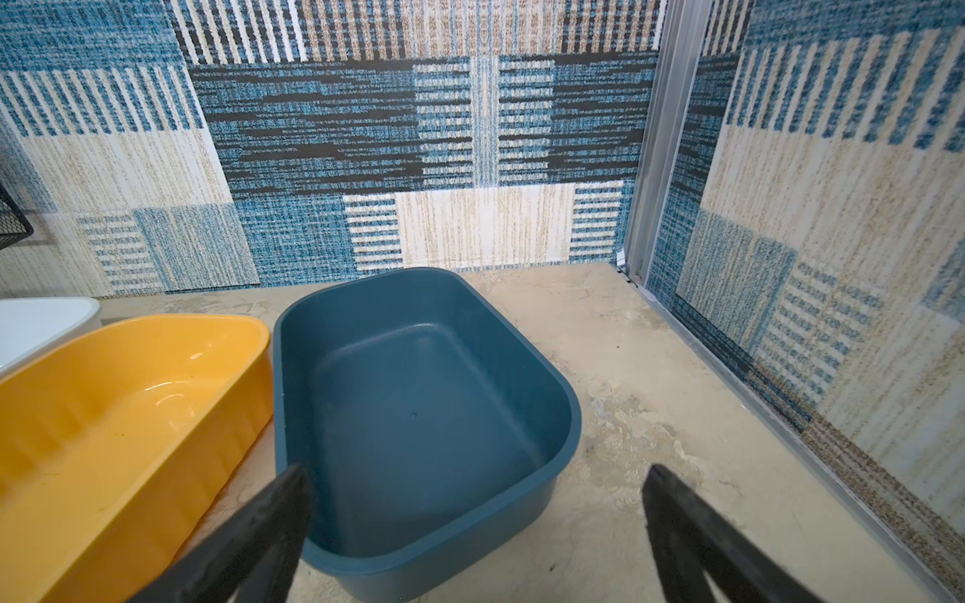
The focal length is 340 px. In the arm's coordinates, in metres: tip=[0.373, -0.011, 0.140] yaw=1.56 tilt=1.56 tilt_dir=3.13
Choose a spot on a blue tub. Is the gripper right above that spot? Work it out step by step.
Blue tub: pixel (417, 417)
Going straight down, the gripper lands: below the image
Error right in the image ≈ -0.048 m
Error up in the image ≈ 0.138 m
Image right, in the arm's axes = (cos(yaw), sin(yaw)) = (cos(1.56), sin(1.56)) = (0.011, 1.000)
Image up, in the arm's axes = (-sin(yaw), cos(yaw)) = (-1.000, 0.011)
Move = error right × image right + error up × image up = -0.048 × (0.011, 1.000) + 0.138 × (-1.000, 0.011) = (-0.139, -0.046) m
New position = tip + move = (0.373, -0.011) + (-0.139, -0.046) = (0.234, -0.057) m
Distance to move = √((-0.139)² + (-0.046)²) = 0.146 m
Lined up (within 0.02 m)? 0.146 ≥ 0.02, so no
